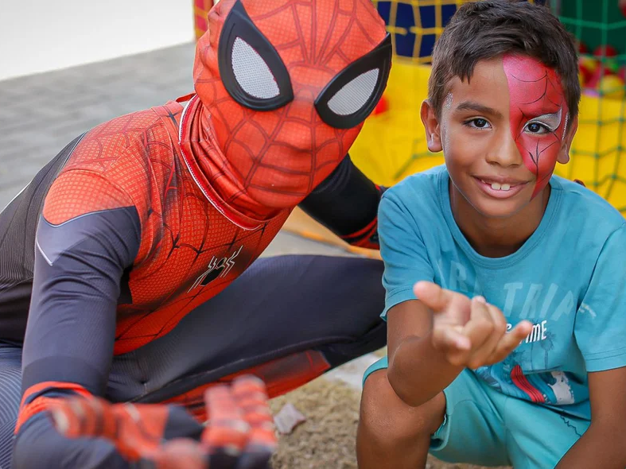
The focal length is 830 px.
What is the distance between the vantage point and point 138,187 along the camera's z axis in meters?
1.58

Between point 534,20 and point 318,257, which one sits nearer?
point 534,20

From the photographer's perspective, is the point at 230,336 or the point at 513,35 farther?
the point at 230,336

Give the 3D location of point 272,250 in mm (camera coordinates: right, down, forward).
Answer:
(-180, 72, 3669)

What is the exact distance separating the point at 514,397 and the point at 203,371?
76 centimetres

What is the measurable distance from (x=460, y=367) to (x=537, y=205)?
0.58 m

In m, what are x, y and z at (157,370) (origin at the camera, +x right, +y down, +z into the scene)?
(-0.38, 0.33, 2.02)

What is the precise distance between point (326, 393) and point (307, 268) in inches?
21.1

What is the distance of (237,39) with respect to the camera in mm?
1513

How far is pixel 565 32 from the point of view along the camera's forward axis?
69.7 inches

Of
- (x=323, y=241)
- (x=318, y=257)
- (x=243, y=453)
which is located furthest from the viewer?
(x=323, y=241)

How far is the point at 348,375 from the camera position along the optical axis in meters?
2.75

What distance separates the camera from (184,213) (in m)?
1.65

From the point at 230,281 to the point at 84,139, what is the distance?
1.60 feet

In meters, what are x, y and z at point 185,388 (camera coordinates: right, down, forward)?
(-0.32, 0.38, 2.06)

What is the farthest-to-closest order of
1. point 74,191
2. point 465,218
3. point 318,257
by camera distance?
point 318,257
point 465,218
point 74,191

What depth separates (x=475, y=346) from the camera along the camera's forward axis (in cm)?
124

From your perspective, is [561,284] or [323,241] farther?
[323,241]

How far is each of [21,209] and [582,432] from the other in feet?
4.25

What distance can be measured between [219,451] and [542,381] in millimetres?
952

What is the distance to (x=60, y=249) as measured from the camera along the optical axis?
1.45m

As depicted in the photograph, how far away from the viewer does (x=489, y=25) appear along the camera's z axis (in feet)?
5.64

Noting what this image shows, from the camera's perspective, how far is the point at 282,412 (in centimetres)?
250
